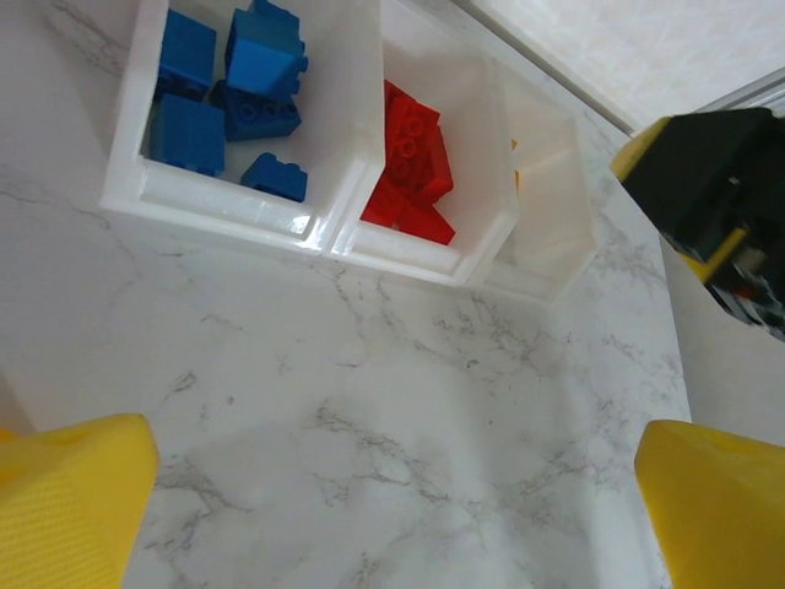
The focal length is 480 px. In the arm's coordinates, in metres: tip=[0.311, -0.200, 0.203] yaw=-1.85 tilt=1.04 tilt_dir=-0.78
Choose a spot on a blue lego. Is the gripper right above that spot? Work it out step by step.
Blue lego: pixel (271, 177)
Spot straight below the gripper: (150, 451)
Error right in the image ≈ 0.032 m
Error up in the image ≈ 0.153 m
Image right, in the arm's axes = (cos(yaw), sin(yaw)) = (cos(-1.85), sin(-1.85)) = (-0.276, -0.961)
Image up, in the arm's axes = (-sin(yaw), cos(yaw)) = (0.961, -0.276)
Move = error right × image right + error up × image up = 0.032 × (-0.276, -0.961) + 0.153 × (0.961, -0.276) = (0.138, -0.073) m
Target = tip + move = (0.311, -0.200) + (0.138, -0.073) = (0.449, -0.273) m
Length of the move = √(0.138² + (-0.073)²) = 0.156 m
Lined up (within 0.02 m)? 0.156 ≥ 0.02, so no
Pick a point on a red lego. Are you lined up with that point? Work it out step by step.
Red lego: pixel (418, 220)
Spot straight below the gripper: (150, 451)
Error right in the image ≈ 0.148 m
Error up in the image ≈ 0.165 m
Image right, in the arm's axes = (cos(yaw), sin(yaw)) = (cos(-1.85), sin(-1.85)) = (-0.276, -0.961)
Image up, in the arm's axes = (-sin(yaw), cos(yaw)) = (0.961, -0.276)
Move = error right × image right + error up × image up = 0.148 × (-0.276, -0.961) + 0.165 × (0.961, -0.276) = (0.118, -0.188) m
Target = tip + move = (0.311, -0.200) + (0.118, -0.188) = (0.429, -0.388) m
Length of the move = √(0.118² + (-0.188)²) = 0.222 m
Lined up (within 0.02 m)? 0.222 ≥ 0.02, so no
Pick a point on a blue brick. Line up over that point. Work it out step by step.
Blue brick: pixel (254, 117)
Spot straight below the gripper: (150, 451)
Error right in the image ≈ 0.021 m
Error up in the image ≈ 0.196 m
Image right, in the arm's axes = (cos(yaw), sin(yaw)) = (cos(-1.85), sin(-1.85)) = (-0.276, -0.961)
Image up, in the arm's axes = (-sin(yaw), cos(yaw)) = (0.961, -0.276)
Move = error right × image right + error up × image up = 0.021 × (-0.276, -0.961) + 0.196 × (0.961, -0.276) = (0.183, -0.074) m
Target = tip + move = (0.311, -0.200) + (0.183, -0.074) = (0.494, -0.274) m
Length of the move = √(0.183² + (-0.074)²) = 0.197 m
Lined up to begin with (within 0.02 m)? 0.197 ≥ 0.02, so no
